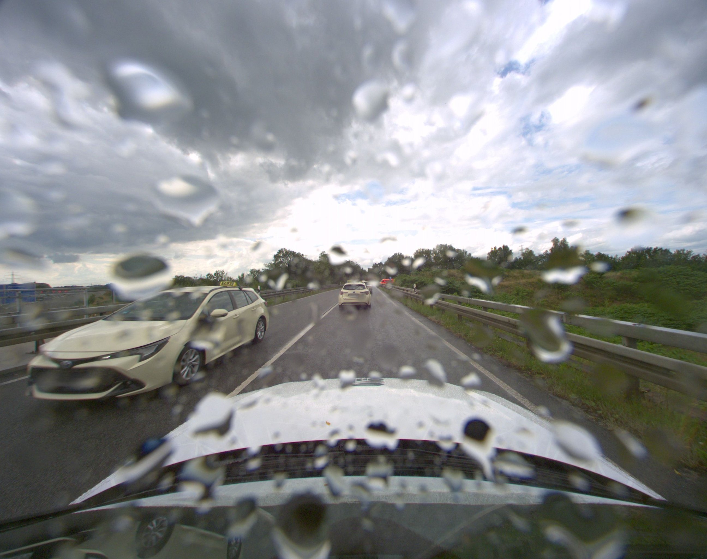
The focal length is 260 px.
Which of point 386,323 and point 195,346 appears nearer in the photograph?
point 195,346

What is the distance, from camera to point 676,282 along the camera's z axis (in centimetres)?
5714

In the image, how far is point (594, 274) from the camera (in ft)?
212

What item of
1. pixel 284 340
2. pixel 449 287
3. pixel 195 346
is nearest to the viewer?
pixel 195 346

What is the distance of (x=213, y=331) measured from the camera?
467 centimetres

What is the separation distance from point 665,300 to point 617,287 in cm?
842

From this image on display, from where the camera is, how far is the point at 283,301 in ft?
64.9

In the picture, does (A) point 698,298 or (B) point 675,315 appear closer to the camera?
(B) point 675,315

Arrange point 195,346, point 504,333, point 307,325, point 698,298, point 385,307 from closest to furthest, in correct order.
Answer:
1. point 195,346
2. point 504,333
3. point 307,325
4. point 385,307
5. point 698,298

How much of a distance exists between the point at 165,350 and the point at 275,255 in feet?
257

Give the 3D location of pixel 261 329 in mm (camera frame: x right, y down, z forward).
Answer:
(-2463, 1277, 6701)

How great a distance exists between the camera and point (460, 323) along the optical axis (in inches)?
351

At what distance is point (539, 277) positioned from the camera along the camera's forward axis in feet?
235

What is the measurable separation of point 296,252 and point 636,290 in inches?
3269

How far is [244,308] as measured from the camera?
221 inches

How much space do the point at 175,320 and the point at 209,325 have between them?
21.0 inches

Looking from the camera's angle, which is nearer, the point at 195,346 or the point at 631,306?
the point at 195,346

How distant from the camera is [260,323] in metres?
6.66

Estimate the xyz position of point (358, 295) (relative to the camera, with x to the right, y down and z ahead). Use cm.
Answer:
(2, 88, 1367)

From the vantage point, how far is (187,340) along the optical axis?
14.2 ft

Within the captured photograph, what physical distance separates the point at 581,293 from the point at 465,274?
25.4m

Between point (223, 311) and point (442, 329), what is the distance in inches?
239

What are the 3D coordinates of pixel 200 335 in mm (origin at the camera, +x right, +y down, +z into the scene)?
(-2733, 992, 4590)
